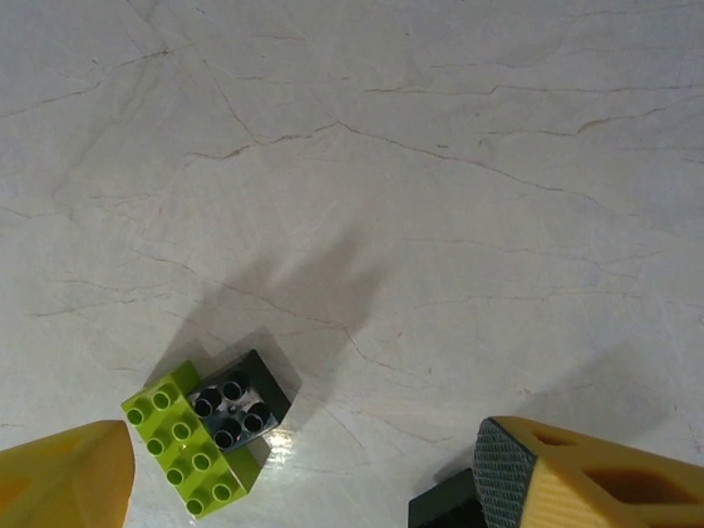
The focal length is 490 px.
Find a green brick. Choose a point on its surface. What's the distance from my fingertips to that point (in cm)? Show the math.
Where the fingertips would meet: pixel (304, 445), depth: about 9.3 cm
Green brick: pixel (208, 478), depth: about 21.8 cm
Forward = object depth - fingertip depth = 21.8 - 9.3 = 12.5 cm
Right of the fingertips: about -4.0 cm
Down from the fingertips: about 6.2 cm
Distance = sqrt(forward^2 + right^2 + down^2) = sqrt(12.5^2 + (-4.0)^2 + 6.2^2) = 14.5 cm
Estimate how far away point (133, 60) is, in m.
0.22
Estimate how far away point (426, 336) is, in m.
0.21
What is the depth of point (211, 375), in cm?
22.5
